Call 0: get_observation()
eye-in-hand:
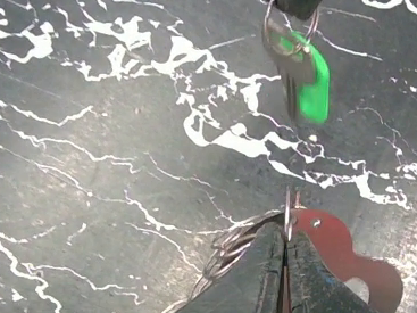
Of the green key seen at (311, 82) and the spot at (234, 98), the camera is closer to the green key seen at (311, 82).
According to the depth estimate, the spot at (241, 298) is 0.087 m from the camera.
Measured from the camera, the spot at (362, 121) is 0.284 m away.
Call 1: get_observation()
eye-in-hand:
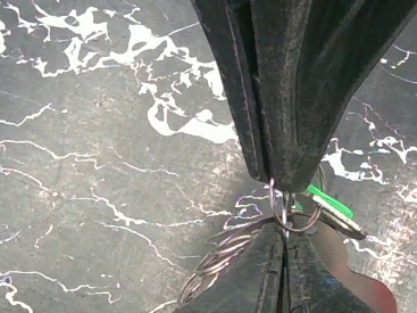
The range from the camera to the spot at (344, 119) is 0.273 m.
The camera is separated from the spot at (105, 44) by 0.302 m.
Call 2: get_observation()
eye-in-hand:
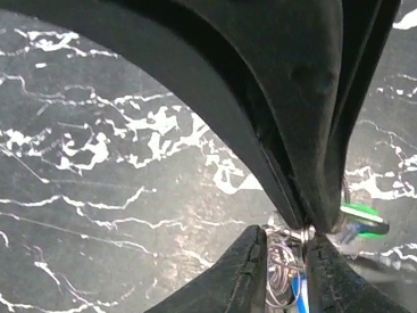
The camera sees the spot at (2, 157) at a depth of 0.426 m.
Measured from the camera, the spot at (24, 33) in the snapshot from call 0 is 0.318 m away.
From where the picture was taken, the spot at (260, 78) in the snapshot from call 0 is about 0.299 m away.
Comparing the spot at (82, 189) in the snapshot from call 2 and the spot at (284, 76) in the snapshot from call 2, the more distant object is the spot at (82, 189) in the snapshot from call 2.
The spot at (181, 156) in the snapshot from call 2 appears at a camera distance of 0.364 m.
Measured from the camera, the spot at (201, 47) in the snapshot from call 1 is 0.297 m away.
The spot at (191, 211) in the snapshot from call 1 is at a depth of 0.262 m.
